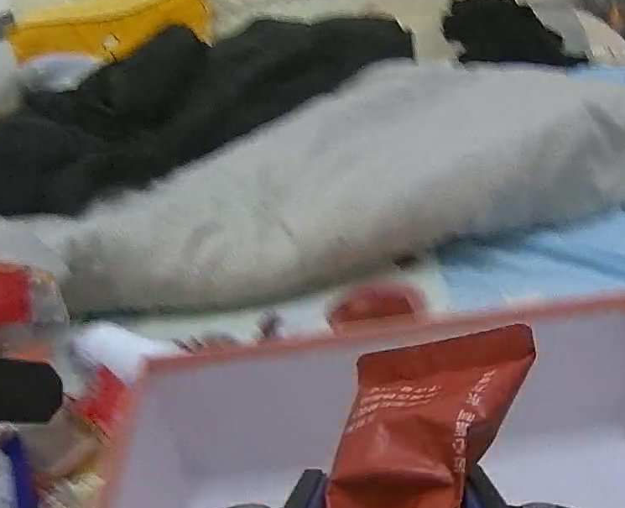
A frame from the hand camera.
what depth is pixel (440,369) at
[centimetres]
14.4 centimeters
what depth is pixel (515,184) at
[centimetres]
62.2 centimeters
what depth is pixel (49,489) at
[centimetres]
44.6 centimeters
what depth is pixel (381,391) at
[centimetres]
14.4 centimeters
what depth is pixel (377,164) at
[centimetres]
67.6 centimeters
what depth is pixel (620,149) at
[centimetres]
66.6 centimeters
What is the distance between the camera and pixel (216,15), in centimetres?
179.5 centimeters
Distance between pixel (216,15) and pixel (620,149) please
[centimetres]
144.0 centimeters
